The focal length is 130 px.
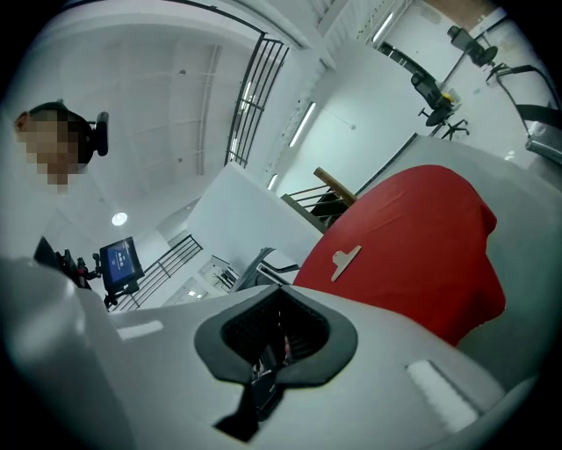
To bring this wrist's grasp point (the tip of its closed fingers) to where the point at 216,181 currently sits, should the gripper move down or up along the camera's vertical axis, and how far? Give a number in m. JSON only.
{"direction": "up", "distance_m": 0.604}

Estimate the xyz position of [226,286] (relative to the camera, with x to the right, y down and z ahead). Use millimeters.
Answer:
(-1410, 1682, 3099)

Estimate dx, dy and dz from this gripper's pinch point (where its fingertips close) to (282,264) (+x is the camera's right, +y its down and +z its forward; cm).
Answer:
(1.7, 36.6, 112.7)

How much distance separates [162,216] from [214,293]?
3344 millimetres

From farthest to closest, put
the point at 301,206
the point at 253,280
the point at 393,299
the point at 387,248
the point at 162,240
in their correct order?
the point at 162,240, the point at 301,206, the point at 253,280, the point at 387,248, the point at 393,299

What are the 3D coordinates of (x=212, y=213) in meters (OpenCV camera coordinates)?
(-1.213, -0.145, 2.163)

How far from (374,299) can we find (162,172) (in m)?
5.998

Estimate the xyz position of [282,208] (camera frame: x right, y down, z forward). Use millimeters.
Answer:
(11, -131, 1356)

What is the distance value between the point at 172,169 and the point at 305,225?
215.92 inches

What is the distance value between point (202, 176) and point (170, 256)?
380.8cm

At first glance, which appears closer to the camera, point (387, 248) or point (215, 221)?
point (387, 248)

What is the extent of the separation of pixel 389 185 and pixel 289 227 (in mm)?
1006

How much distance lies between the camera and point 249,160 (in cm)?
311.7

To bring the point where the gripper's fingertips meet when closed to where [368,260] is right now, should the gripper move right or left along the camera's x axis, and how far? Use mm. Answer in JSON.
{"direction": "right", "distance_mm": 307}

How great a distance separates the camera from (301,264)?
1504 mm

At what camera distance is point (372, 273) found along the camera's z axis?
0.339 metres

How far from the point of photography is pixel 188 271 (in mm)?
3474

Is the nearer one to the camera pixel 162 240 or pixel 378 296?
pixel 378 296

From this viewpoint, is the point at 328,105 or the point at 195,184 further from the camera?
the point at 195,184

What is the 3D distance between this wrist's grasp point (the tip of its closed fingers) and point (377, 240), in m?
0.482

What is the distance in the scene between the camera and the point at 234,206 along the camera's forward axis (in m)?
1.747

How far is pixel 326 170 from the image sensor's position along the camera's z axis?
11.059ft

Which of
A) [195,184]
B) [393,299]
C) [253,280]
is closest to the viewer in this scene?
[393,299]

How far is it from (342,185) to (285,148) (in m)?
2.121

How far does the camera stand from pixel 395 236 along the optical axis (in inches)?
13.64

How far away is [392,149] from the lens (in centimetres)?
231.7

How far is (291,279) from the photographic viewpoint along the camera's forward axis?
3.785ft
